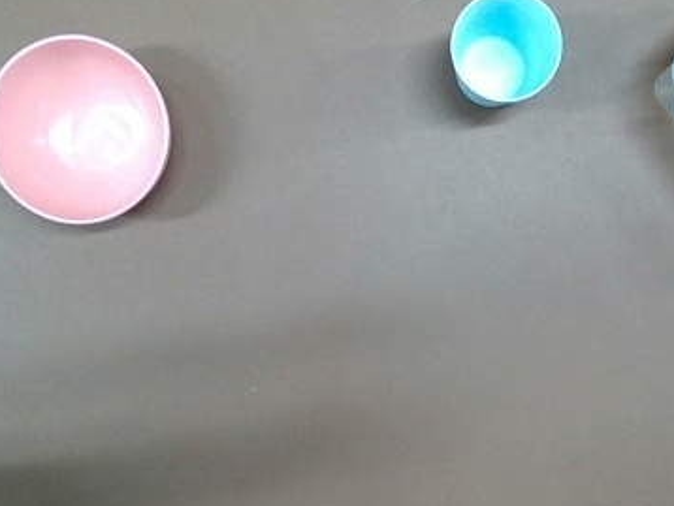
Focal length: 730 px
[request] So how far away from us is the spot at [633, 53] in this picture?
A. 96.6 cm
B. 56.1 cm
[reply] B.
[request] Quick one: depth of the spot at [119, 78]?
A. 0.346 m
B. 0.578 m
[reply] B.
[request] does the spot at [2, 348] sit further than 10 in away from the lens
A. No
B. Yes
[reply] B.
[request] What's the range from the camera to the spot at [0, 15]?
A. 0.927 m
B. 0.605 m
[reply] B.
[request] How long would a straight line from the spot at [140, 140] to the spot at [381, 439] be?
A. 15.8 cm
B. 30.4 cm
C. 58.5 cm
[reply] B.
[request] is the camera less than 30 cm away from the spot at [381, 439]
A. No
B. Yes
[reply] A.
